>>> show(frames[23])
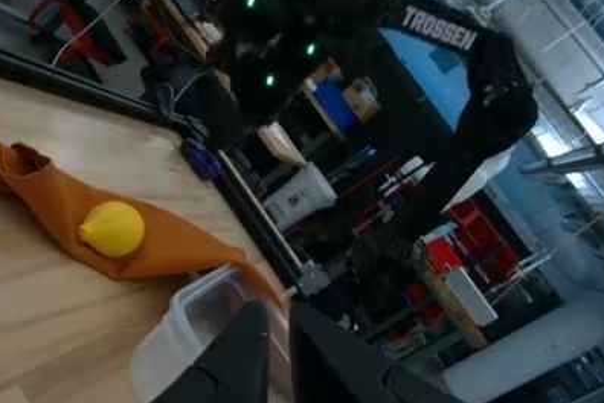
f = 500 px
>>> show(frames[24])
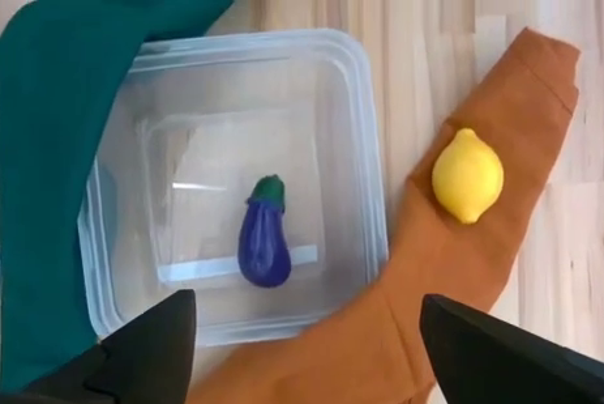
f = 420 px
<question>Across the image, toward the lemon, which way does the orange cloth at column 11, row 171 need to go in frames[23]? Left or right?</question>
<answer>Right.</answer>
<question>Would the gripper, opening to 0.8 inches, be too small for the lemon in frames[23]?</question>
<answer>Yes.</answer>
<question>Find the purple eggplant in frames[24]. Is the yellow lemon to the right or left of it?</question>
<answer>Right.</answer>
